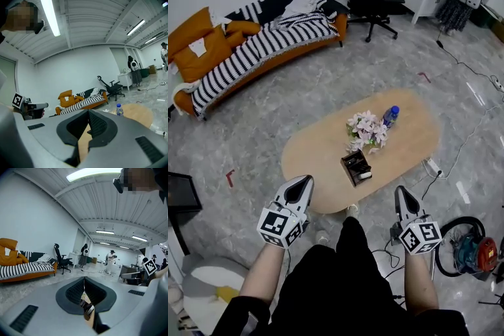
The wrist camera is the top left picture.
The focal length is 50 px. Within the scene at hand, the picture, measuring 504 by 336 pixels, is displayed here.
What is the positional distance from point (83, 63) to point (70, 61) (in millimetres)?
611

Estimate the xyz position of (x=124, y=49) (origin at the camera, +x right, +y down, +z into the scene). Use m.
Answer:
(2.854, -2.545, 2.488)

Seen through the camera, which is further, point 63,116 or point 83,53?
point 83,53

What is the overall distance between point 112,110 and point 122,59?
10.286 ft

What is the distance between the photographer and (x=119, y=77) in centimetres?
214.0

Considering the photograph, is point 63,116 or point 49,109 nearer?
point 63,116

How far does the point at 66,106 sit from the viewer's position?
1.550m

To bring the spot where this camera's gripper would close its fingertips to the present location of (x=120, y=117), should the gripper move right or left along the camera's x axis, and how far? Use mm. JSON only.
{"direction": "right", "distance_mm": 57}

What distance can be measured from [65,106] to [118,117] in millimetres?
1774

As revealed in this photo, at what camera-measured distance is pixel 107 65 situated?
219.4cm

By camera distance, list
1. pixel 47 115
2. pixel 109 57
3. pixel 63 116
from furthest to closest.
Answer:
pixel 109 57, pixel 47 115, pixel 63 116

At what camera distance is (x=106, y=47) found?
225.2cm

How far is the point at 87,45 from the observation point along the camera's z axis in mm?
2011

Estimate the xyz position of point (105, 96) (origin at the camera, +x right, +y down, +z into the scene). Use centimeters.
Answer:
(66.8, 40.3, 145.9)

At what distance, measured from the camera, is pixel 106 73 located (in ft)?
7.131

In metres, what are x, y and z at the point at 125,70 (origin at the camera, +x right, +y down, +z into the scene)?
(2.239, -0.761, 2.149)

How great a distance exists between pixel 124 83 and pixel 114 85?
0.637 m

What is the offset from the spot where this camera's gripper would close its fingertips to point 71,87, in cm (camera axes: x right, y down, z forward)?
(-51.6, 8.9, 193.9)

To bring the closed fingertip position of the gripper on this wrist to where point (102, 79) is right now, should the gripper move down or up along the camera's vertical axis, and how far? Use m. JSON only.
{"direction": "up", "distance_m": 0.272}

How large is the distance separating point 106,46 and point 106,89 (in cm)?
245.3

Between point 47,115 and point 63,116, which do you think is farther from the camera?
point 47,115

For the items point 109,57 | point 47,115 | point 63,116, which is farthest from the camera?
point 109,57

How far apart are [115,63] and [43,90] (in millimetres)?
3808

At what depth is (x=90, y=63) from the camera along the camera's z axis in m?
2.133

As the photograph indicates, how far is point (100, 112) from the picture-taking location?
88mm

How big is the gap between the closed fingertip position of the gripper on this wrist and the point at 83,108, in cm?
145.5

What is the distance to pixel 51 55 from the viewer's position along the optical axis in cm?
192.4
